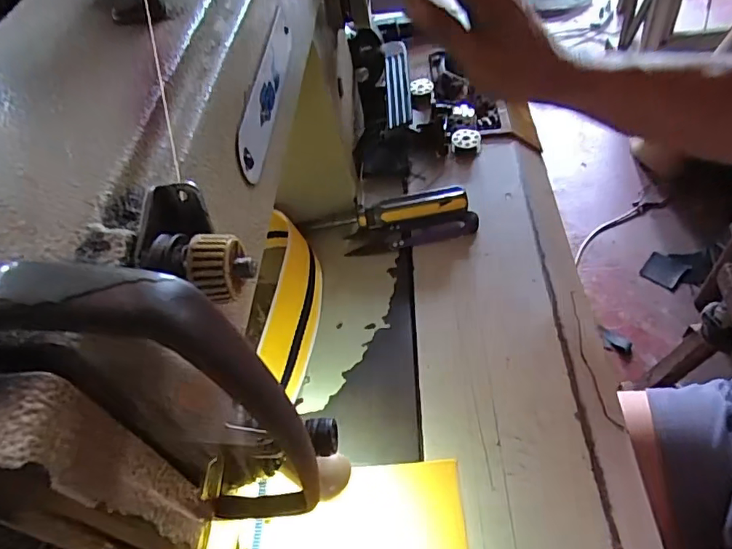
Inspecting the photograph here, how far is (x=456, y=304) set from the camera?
1.170 feet

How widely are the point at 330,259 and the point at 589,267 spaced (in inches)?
43.76

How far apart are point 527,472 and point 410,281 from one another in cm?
15.4

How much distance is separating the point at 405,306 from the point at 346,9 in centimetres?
21.8

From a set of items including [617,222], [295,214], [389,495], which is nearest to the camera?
[389,495]

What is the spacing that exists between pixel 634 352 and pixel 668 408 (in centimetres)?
77.0

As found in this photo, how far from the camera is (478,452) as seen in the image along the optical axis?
281mm

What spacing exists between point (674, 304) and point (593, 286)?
0.622 ft

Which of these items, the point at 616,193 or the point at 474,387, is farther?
the point at 616,193

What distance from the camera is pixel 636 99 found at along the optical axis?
0.366 metres

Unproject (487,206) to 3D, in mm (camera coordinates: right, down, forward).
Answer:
(100, -55, 418)

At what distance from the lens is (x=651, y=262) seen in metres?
1.307

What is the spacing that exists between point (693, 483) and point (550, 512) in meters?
0.235

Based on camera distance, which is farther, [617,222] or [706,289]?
[617,222]

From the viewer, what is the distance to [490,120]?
18.95 inches

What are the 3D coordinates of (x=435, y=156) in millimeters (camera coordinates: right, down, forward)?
(63, -103, 456)

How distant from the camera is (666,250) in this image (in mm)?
1320

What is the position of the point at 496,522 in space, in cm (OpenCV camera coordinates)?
(6.8, 12.6, 25.7)

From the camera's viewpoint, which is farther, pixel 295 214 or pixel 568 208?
pixel 568 208

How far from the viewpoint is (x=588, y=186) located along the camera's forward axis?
151.8 centimetres

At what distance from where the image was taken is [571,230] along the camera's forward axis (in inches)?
55.64

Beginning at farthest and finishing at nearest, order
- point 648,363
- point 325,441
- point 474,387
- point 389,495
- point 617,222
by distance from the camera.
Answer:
point 617,222, point 648,363, point 474,387, point 389,495, point 325,441

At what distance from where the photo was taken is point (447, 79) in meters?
0.498
